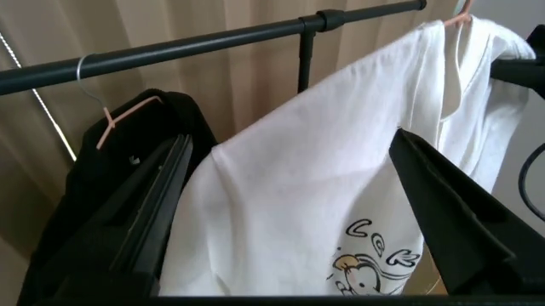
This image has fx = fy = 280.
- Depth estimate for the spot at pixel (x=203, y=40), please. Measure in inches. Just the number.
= 12.3
